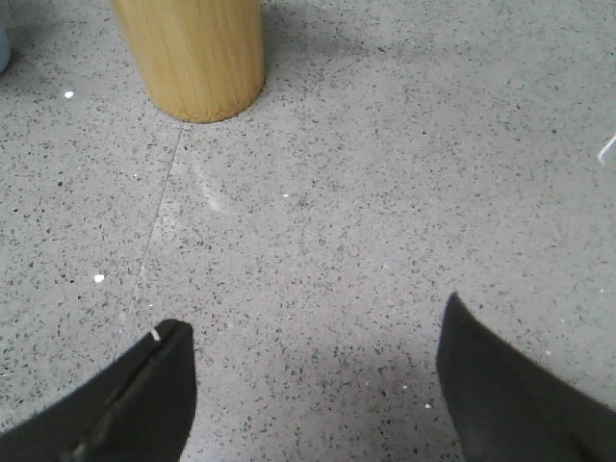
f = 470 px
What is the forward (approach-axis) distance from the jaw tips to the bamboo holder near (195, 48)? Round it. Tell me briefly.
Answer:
The bamboo holder near (195, 48) is 17 centimeters ahead.
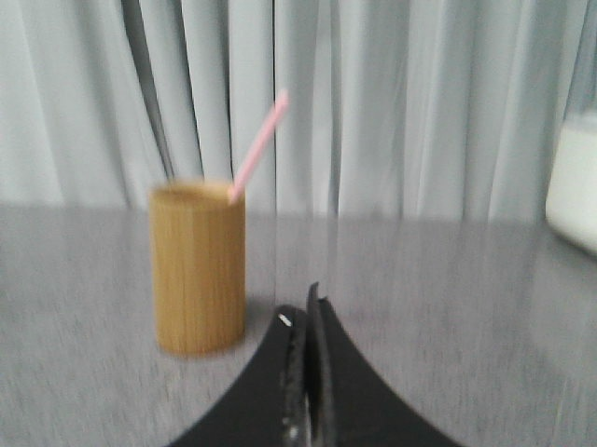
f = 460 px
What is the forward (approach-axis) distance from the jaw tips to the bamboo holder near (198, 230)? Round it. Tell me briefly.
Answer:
The bamboo holder near (198, 230) is 24 centimeters ahead.
